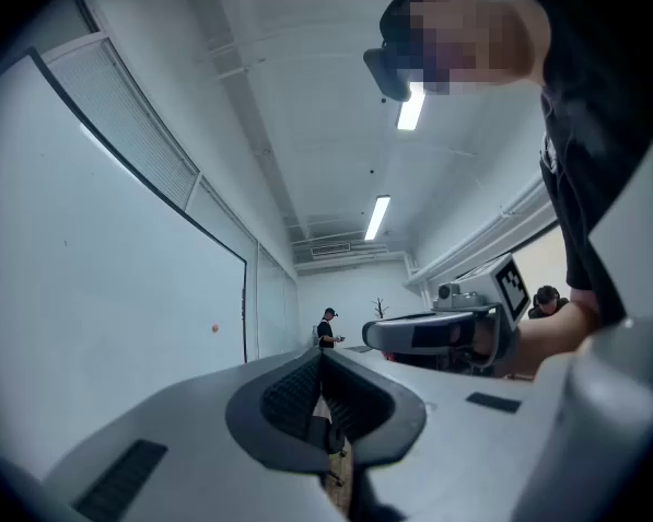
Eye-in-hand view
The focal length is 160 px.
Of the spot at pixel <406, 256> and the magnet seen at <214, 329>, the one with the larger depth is the spot at pixel <406, 256>.
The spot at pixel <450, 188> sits 271 cm from the camera.
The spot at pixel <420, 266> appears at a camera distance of 399 cm.
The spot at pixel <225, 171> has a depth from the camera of 134 cm.
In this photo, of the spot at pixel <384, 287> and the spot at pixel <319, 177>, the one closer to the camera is the spot at pixel <319, 177>.
